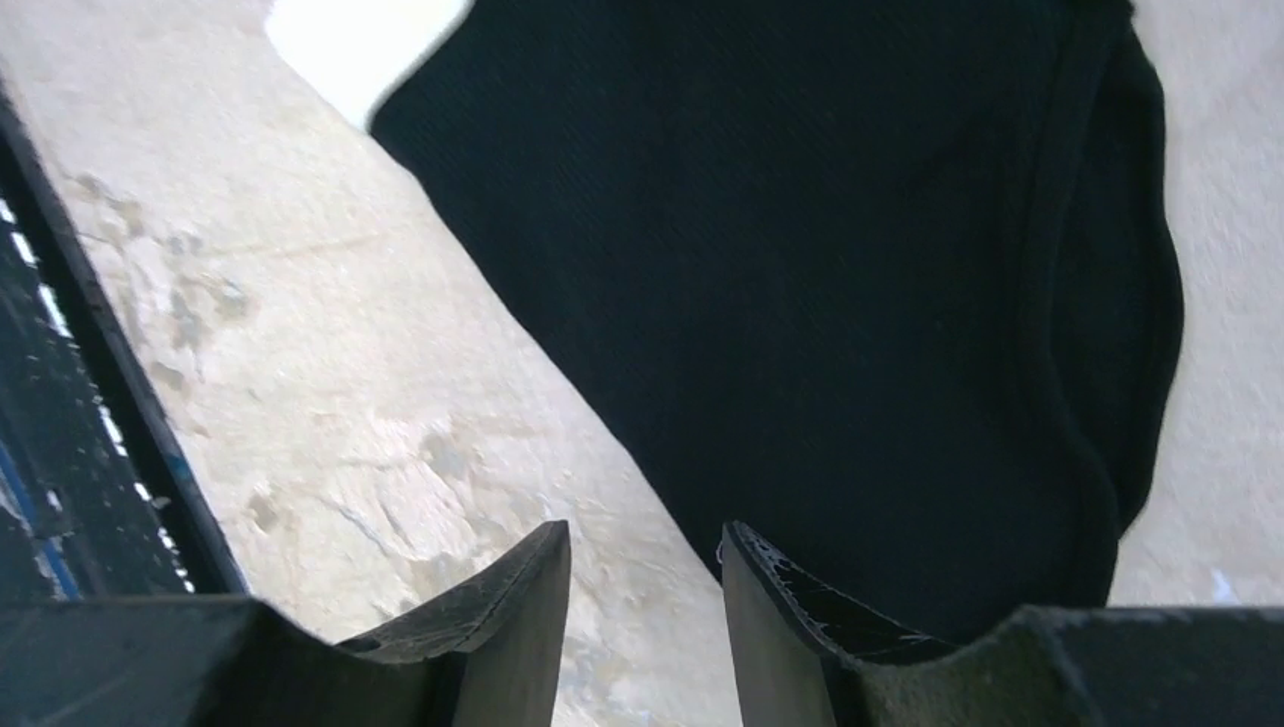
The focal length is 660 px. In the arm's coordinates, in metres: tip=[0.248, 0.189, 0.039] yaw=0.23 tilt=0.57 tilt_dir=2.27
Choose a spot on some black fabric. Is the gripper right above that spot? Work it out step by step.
Black fabric: pixel (800, 208)
Where the gripper would land: (674, 483)
Gap right in the image: about 0.030 m
Gap up in the image: about 0.071 m
Image right, in the arm's axes = (cos(yaw), sin(yaw)) = (cos(0.23), sin(0.23)) = (0.974, 0.228)
Image up, in the arm's axes = (-sin(yaw), cos(yaw)) = (-0.228, 0.974)
Move = gap right * image right + gap up * image up = 0.030 * (0.974, 0.228) + 0.071 * (-0.228, 0.974) = (0.013, 0.076) m
Goal = tip + move = (0.248, 0.189) + (0.013, 0.076) = (0.261, 0.265) m
Length of the move = sqrt(0.013^2 + 0.076^2) = 0.077 m
Lined up (within 0.02 m)? 0.077 >= 0.02, so no
